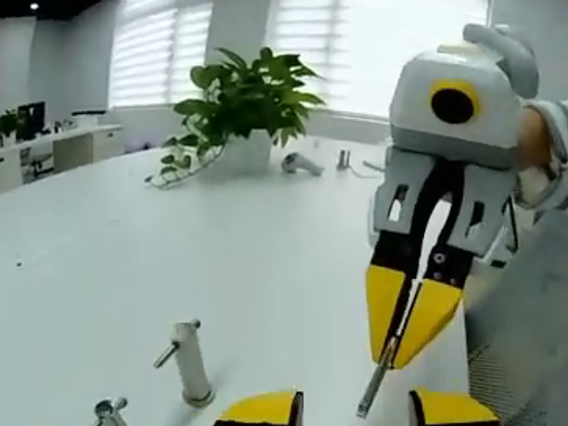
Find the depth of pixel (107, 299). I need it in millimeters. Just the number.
333

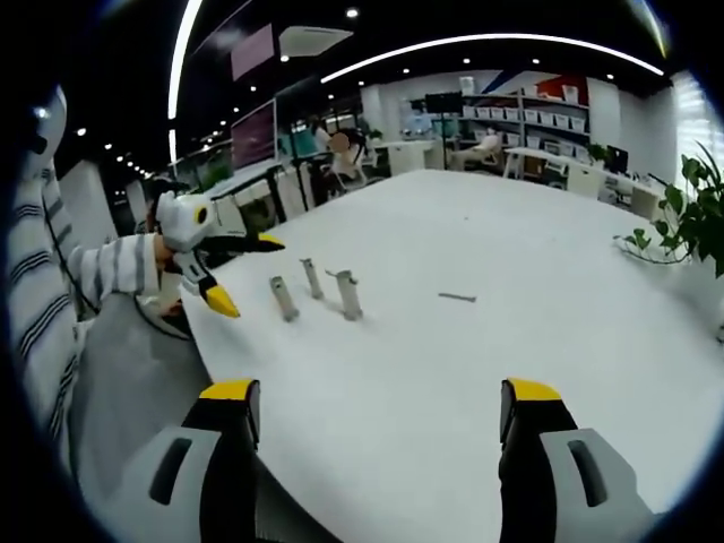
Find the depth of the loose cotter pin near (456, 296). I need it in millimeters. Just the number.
317

